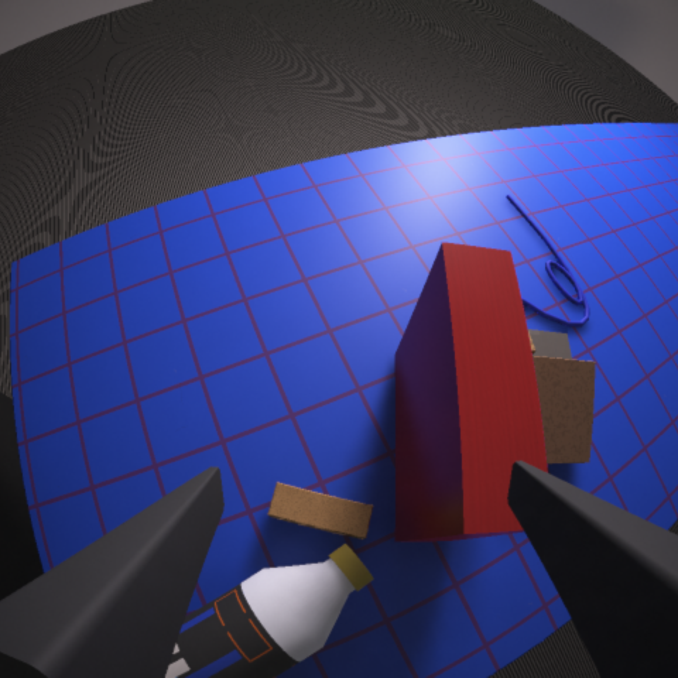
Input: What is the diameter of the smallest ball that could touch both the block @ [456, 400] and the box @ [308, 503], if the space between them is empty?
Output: 1.9 centimetres
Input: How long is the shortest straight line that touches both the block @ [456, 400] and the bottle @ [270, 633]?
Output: 3.2 centimetres
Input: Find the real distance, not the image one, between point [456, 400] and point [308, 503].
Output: 14.0 centimetres
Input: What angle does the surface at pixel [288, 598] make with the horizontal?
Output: 33 degrees
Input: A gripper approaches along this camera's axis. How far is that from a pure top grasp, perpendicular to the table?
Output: 28 degrees
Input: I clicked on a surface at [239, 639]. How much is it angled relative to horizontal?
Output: 8 degrees
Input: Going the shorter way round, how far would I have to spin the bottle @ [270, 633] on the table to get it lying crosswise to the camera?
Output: 37 degrees
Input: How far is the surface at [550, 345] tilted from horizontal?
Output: 0 degrees
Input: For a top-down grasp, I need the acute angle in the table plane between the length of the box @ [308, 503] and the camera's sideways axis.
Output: 13 degrees
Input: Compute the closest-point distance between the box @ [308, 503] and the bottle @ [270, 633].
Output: 0.9 centimetres
